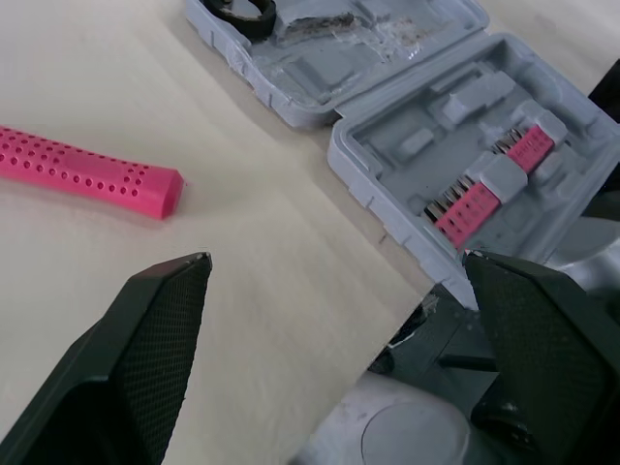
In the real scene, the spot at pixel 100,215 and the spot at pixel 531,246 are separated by 0.208 m, point to point.
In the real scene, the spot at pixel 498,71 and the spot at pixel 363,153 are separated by 0.161 m, point to point.
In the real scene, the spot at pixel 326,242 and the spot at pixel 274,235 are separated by 0.025 m, point to point.
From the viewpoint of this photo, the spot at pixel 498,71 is 0.271 m away.
